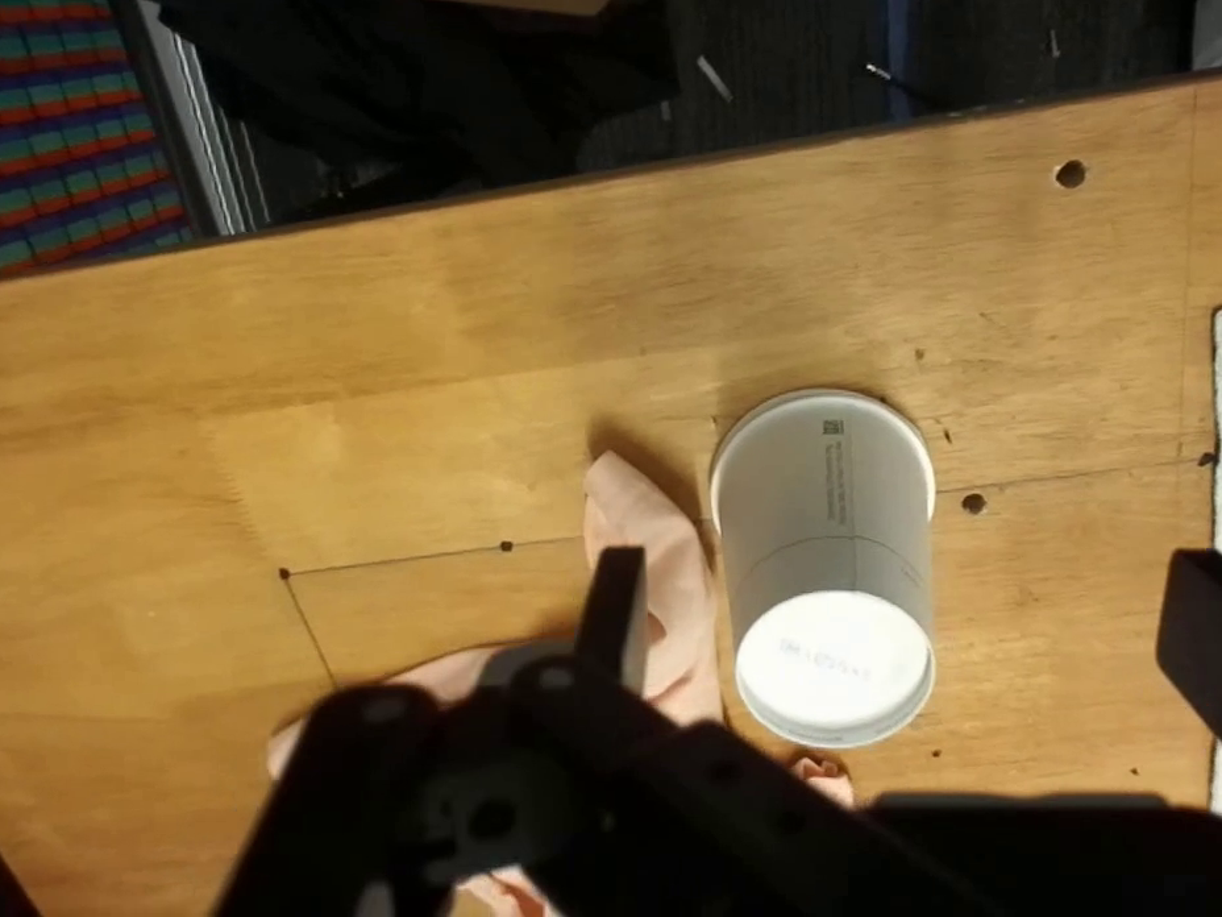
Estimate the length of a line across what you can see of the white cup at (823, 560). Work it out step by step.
Real size ≈ 13.1 cm
Opposite edges: (823, 390), (823, 746)
Size in pixels = 746 − 390 = 356 px
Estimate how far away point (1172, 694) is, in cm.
43.3
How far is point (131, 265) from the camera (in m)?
0.37
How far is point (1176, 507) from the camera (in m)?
0.39
